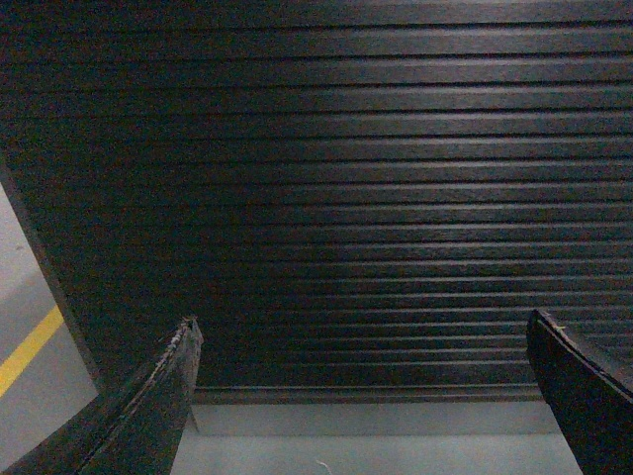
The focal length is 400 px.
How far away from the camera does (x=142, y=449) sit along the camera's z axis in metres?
0.074

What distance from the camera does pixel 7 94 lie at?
349 mm

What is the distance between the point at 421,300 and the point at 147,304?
32.7cm

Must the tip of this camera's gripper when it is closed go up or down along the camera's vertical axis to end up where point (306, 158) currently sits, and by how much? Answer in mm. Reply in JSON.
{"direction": "up", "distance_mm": 106}

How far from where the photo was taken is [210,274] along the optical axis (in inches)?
17.82

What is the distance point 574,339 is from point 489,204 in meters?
0.349

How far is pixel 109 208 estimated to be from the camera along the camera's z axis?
41.4 centimetres

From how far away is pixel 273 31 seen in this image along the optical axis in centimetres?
33.2

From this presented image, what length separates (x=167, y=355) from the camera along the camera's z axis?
3.25 inches

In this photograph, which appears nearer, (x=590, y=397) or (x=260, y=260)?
(x=590, y=397)

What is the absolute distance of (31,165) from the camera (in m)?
0.389

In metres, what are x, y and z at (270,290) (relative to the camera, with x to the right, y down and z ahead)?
(-0.065, 0.053, 0.464)

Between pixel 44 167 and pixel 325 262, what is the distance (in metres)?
0.300

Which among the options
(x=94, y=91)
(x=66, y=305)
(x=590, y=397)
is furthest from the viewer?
(x=66, y=305)

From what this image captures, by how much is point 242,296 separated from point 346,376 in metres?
0.190

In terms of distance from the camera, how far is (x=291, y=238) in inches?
16.88

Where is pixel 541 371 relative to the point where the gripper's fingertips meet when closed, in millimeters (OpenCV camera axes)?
(42, 7, -8)

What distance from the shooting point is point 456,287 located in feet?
1.516

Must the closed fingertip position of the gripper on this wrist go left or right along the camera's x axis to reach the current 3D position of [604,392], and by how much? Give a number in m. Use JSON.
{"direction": "right", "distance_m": 0.043}

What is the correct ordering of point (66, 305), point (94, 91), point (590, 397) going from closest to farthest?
point (590, 397)
point (94, 91)
point (66, 305)

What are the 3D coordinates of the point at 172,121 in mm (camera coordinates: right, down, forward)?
(-143, -115, 368)

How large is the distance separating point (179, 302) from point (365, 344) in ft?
0.776

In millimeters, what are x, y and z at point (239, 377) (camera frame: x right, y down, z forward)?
(-119, 184, 548)

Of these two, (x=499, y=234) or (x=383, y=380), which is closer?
(x=499, y=234)

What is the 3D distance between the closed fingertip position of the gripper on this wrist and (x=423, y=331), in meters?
0.422

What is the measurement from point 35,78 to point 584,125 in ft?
1.634

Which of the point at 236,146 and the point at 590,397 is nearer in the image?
the point at 590,397
